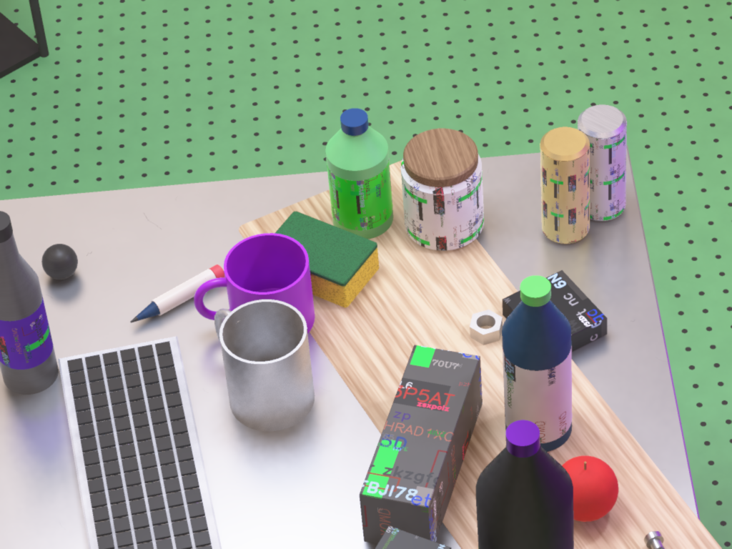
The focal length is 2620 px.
How far into the scene is the sponge at x=333, y=257, counting from the camera? -> 2.84 m.
How far away does the box at x=422, y=444 sit from the point where this was shot? -> 2.61 m.
How far does the camera sit from the keyboard at x=138, y=449? -> 2.70 m.
Compute the depth of the ball at x=59, y=261 in camera coordinates. -> 2.88 m.
depth of the surface at x=640, y=187 -> 3.84 m.
Guess how far the surface at x=339, y=321 is from the lens. -> 2.83 m.
For this photo, is the surface at x=718, y=106 or the surface at x=392, y=211 closer to the camera? -> The surface at x=392, y=211.
